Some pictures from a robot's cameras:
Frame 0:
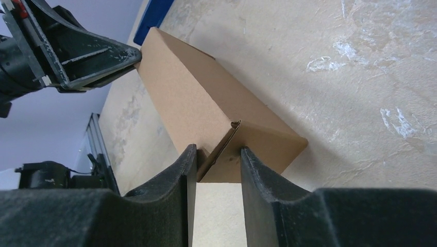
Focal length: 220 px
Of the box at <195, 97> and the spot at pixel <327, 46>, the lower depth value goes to the box at <195, 97>.
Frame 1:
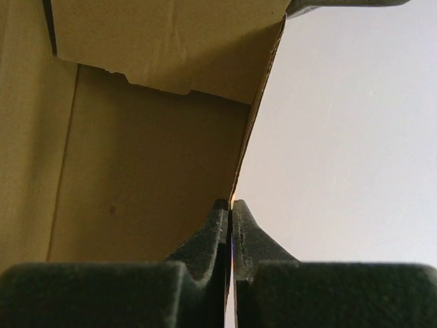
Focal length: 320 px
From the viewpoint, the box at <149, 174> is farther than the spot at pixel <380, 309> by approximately 14.6cm.
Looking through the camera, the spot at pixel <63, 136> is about 16.9cm away.
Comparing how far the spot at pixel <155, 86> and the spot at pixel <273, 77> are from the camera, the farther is the spot at pixel <273, 77>.
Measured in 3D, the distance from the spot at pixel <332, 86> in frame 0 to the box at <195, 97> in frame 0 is 11.2cm.
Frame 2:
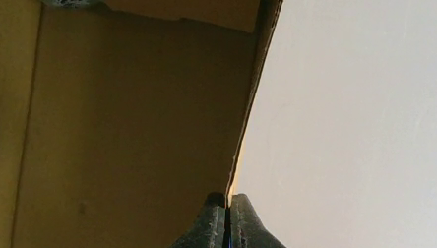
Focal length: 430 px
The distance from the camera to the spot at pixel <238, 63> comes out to 16.7cm.
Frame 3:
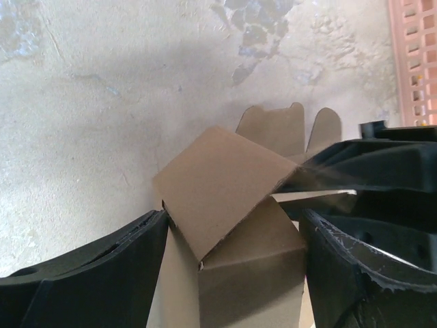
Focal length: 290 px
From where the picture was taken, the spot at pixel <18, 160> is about 20.7cm away.
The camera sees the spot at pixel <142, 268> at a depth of 11.6cm.
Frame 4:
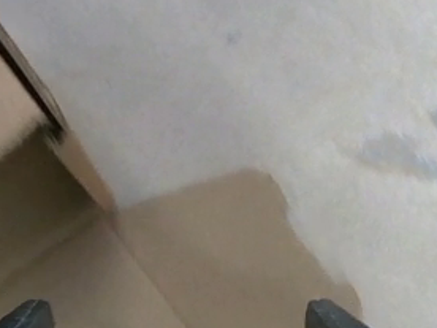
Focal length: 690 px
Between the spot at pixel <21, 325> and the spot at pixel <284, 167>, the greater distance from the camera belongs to the spot at pixel <284, 167>.
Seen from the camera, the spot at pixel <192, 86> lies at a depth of 21.9cm.
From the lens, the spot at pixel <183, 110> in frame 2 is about 17.4cm away.
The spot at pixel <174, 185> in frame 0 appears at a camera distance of 8.2cm.
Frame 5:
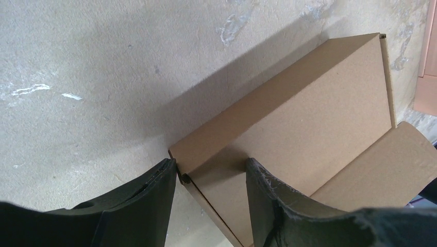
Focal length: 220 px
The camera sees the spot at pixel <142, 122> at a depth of 15.9cm.
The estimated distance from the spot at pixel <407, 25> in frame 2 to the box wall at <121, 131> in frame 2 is 51.5cm.
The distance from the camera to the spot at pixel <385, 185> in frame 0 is 14.8cm.
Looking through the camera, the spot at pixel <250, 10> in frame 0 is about 26.4cm away.
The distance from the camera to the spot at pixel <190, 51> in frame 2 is 17.1cm.
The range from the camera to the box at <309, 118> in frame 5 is 16.0cm.
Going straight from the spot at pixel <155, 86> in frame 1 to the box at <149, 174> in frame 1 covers 4.9cm.
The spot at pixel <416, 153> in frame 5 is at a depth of 20.6cm.
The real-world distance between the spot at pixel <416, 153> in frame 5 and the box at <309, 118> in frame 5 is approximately 13.2cm.
